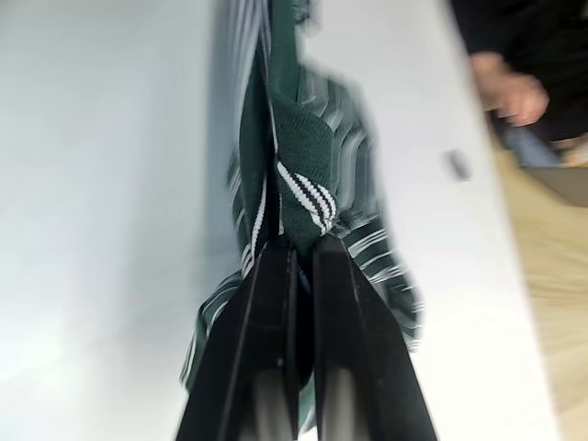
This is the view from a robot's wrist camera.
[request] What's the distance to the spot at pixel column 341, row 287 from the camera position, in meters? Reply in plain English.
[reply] The z-distance from the camera to the spot at pixel column 341, row 287 is 0.064 m.
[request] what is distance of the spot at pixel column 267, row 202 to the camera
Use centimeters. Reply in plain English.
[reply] The depth of the spot at pixel column 267, row 202 is 8.9 cm.
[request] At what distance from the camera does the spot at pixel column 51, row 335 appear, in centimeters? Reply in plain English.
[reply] Seen from the camera, the spot at pixel column 51, row 335 lies at a depth of 15.7 cm.
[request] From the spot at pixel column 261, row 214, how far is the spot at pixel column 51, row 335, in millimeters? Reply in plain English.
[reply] The real-world distance between the spot at pixel column 261, row 214 and the spot at pixel column 51, row 335 is approximately 158 mm.
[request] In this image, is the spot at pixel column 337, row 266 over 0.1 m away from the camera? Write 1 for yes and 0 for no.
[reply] 0
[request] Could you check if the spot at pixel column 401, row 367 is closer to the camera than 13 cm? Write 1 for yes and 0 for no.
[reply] 1
